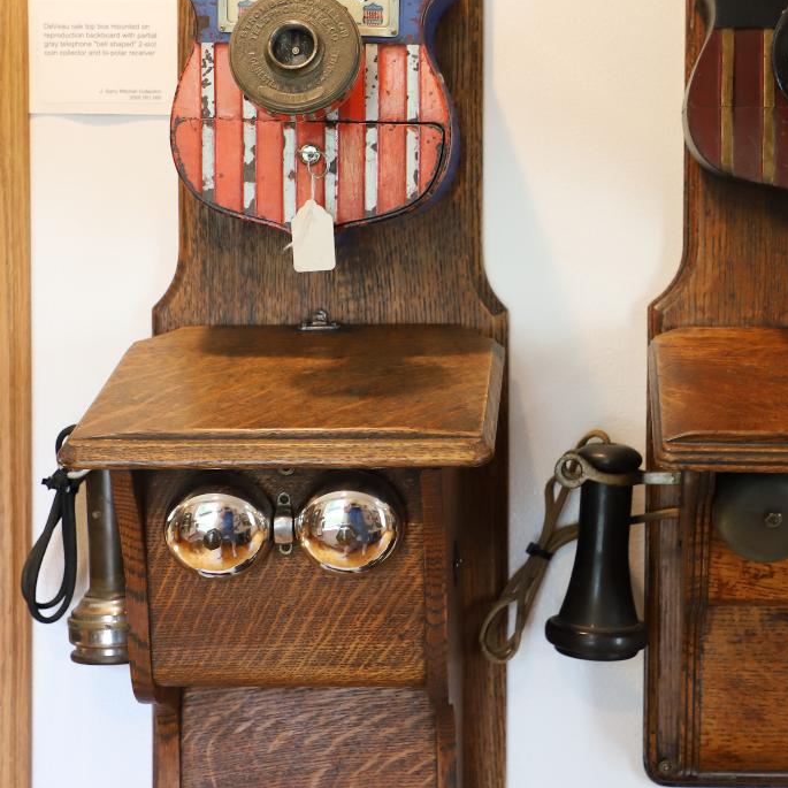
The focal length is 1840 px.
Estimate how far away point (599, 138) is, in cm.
136.1
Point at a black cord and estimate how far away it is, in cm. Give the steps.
Pixel: (44, 542)
Endpoints: (44, 622), (73, 423)
Apparent size = √((73 − 44)² + (622 − 423)²) = 201 px
Physical size ≈ 14.4 cm
Distance from the camera = focal length × physical size ÷ apparent size = 1840 × 14.4 ÷ 201 = 131.8 cm
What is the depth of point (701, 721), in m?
1.368
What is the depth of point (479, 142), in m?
1.356
